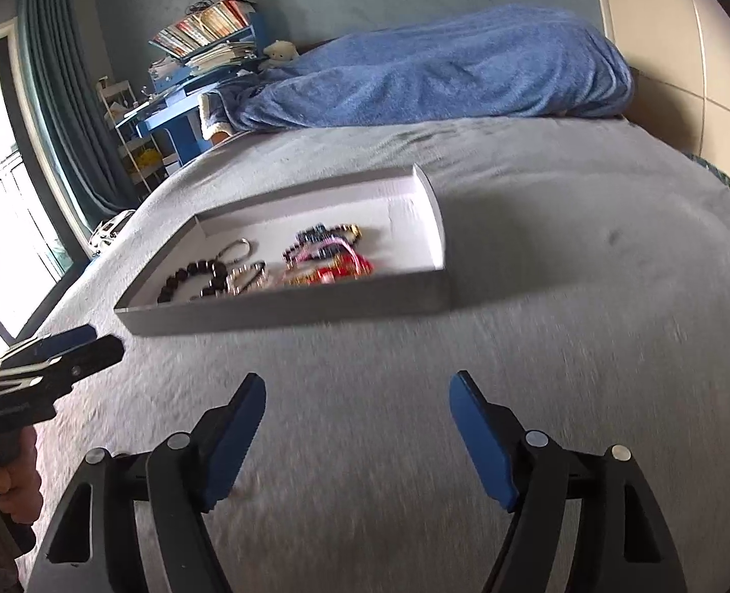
**Compute the depth of pixel column 469, row 462 in camera coordinates. Measure in mm.**
127

**Compute the depth of pixel column 497, row 489 in camera coordinates. Measure in mm.**
67

**Compute the depth of pixel column 443, row 489 in camera coordinates. Measure in mm.**
120

**Compute the depth of pixel column 162, row 360 in camera coordinates. Measure in mm.**
217

**Compute the depth of pixel column 430, row 110 in camera coordinates. Measure in mm.**
741

